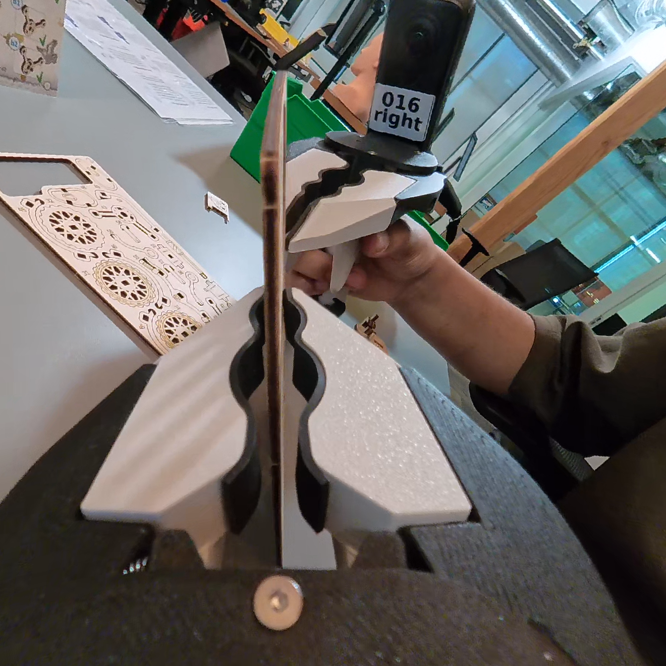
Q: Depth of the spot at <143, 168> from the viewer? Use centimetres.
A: About 30.2 cm.
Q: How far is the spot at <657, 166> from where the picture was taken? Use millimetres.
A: About 5218 mm.
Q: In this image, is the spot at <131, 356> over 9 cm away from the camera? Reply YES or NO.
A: YES.
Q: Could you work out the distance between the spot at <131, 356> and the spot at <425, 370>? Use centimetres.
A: About 34.3 cm.
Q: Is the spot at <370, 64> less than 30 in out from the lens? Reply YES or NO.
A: NO.
